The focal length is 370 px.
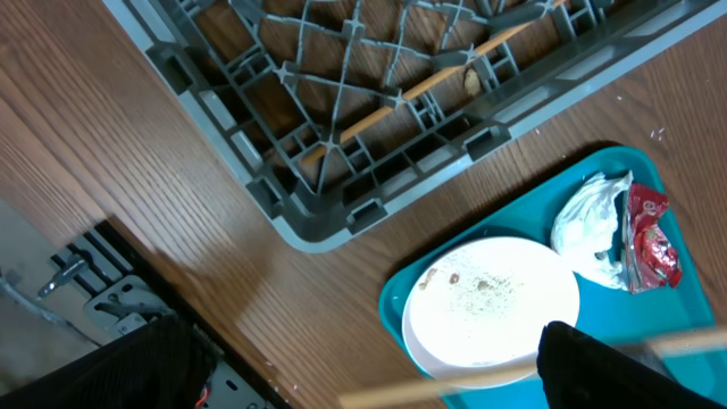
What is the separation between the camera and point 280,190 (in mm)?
277

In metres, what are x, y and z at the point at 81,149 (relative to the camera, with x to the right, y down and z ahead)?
(-0.251, -0.050, 0.324)

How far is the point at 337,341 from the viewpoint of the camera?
1.338 ft

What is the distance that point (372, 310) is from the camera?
397 mm

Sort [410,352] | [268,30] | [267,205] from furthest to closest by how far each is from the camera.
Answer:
[410,352]
[268,30]
[267,205]

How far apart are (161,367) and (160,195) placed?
11.78 inches

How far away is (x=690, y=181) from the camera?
36.9cm

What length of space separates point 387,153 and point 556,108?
14.1 cm

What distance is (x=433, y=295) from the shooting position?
0.39 meters

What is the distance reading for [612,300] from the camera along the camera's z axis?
16.02 inches

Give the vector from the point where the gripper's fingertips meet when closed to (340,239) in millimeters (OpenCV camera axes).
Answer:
(-16, -10, 161)

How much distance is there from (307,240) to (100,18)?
24.6 centimetres

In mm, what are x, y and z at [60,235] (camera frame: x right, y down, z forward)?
(-290, 29, 349)

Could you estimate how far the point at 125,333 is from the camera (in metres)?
0.35

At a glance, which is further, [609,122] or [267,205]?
[609,122]

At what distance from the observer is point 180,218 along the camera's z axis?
1.152 feet

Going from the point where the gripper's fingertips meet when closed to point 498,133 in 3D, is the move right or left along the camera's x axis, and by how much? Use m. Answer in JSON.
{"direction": "right", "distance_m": 0.092}

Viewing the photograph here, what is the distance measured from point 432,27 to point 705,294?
16.89 inches

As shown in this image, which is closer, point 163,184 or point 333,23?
point 333,23

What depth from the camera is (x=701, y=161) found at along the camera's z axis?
14.30 inches

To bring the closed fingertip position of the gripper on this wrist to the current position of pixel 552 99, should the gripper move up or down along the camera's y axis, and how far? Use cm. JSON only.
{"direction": "up", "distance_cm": 10.3}

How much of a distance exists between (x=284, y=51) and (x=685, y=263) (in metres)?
0.45

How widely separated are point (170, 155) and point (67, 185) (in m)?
0.10

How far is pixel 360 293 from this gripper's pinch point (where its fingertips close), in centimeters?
30.0

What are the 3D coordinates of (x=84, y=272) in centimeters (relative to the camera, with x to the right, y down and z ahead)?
(-26.2, 6.2, 34.2)

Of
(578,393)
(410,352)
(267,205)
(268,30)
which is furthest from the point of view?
(410,352)
